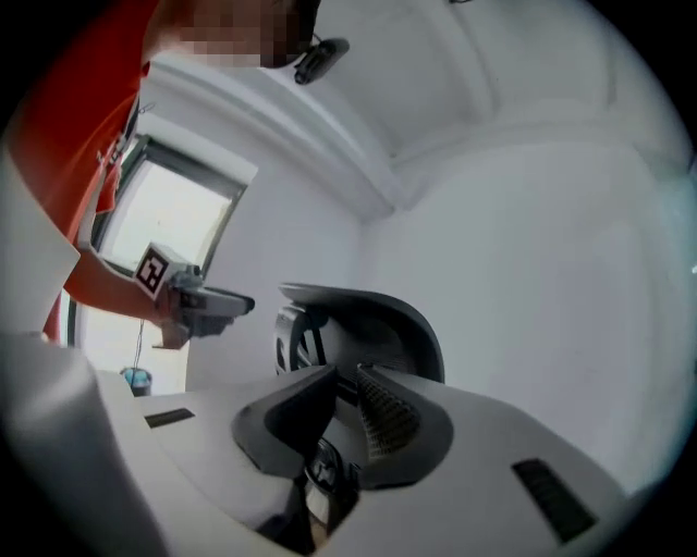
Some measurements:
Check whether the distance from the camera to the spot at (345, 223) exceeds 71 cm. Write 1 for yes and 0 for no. 1
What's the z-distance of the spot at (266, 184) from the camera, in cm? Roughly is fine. 94 cm
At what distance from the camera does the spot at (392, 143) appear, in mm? 1556 mm
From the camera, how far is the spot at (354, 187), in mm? 1265 mm
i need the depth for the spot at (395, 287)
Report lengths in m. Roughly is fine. 1.23 m
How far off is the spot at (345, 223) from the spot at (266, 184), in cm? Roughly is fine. 76 cm
